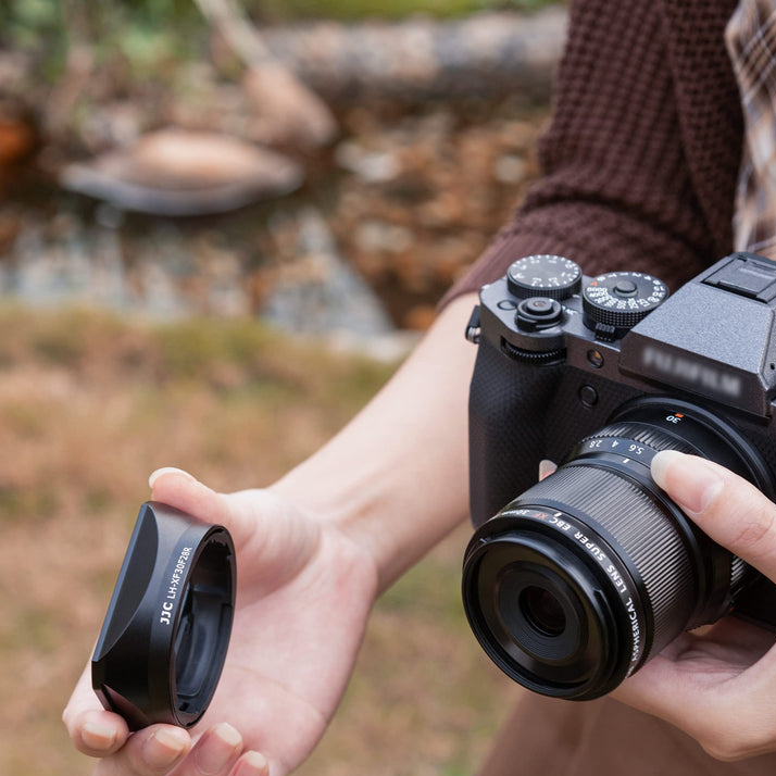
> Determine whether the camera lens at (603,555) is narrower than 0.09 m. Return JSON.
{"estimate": true}
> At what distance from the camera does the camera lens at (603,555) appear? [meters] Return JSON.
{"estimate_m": 0.503}
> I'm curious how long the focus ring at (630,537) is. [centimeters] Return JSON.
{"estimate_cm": 5.5}
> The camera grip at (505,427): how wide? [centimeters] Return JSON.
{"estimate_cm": 2.4}
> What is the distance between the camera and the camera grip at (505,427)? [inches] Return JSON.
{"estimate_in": 22.7}
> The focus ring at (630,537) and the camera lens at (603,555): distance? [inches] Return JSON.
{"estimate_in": 0.5}
